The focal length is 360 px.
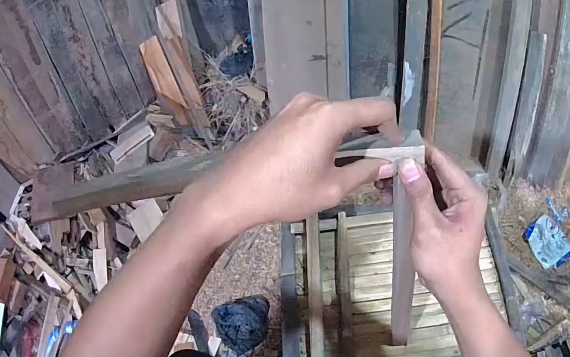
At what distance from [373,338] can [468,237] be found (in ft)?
1.059

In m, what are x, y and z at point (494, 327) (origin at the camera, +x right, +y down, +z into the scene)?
(0.183, 0.125, 0.256)

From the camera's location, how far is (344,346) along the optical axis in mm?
514

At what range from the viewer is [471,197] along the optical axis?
0.269 meters

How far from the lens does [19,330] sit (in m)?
1.105

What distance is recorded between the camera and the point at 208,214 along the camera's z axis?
0.740 ft

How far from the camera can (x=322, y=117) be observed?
225mm

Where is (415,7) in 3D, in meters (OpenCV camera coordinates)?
(0.359, -0.532, 0.941)

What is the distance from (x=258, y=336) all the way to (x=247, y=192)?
2.618 ft

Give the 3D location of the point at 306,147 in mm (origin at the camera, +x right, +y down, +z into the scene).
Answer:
(13, -20, 226)

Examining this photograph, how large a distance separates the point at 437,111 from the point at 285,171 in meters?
1.029

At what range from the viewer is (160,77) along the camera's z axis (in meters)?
1.567

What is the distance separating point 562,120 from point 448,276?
0.938 meters

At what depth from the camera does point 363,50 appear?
111.1cm

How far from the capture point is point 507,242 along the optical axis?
88.1 cm

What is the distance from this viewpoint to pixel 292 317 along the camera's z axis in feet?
1.876
